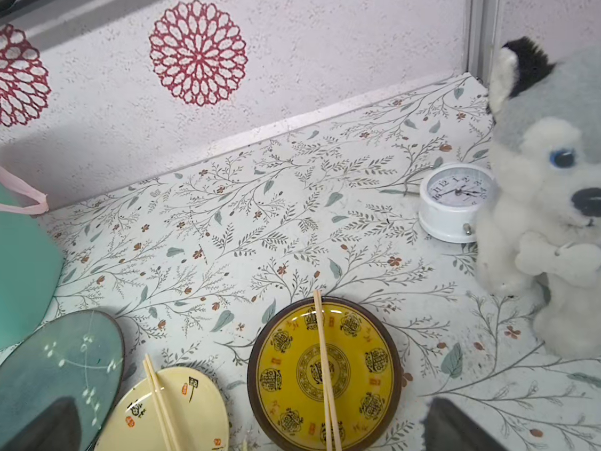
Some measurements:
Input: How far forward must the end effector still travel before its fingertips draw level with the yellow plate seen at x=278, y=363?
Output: 8.6 in
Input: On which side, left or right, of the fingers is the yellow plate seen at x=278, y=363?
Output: Right
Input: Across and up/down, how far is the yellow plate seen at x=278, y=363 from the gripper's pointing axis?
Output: Right by 1.0 in / down by 8.5 in
